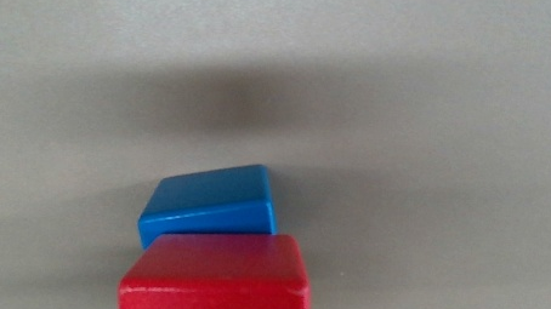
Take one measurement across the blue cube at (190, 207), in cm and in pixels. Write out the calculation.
Real size ~ 4.8 cm
Opposite edges: (142, 213), (271, 198)
Size in pixels = sqrt((271 - 142)**2 + (213 - 198)**2) = 130 px
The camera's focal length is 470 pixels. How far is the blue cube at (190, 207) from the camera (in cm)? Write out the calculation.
Depth = focal length * real size / size in pixels = 470 * 4.8 / 130 = 17.4 cm
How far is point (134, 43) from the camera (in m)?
0.198
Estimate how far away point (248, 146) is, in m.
0.211
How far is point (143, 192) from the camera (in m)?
0.216
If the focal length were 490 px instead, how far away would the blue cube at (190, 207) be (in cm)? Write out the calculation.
Depth = focal length * real size / size in pixels = 490 * 4.8 / 130 = 18.1 cm
